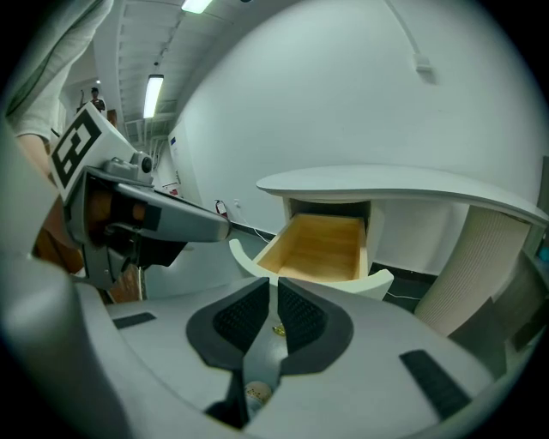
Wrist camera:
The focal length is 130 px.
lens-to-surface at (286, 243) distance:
39 centimeters
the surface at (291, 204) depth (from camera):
45 centimeters
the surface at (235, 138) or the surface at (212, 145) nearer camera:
the surface at (235, 138)
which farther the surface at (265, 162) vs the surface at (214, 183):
the surface at (214, 183)
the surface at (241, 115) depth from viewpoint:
103 centimeters
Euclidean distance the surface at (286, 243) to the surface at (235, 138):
130 centimeters
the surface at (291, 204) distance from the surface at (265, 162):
79 centimeters
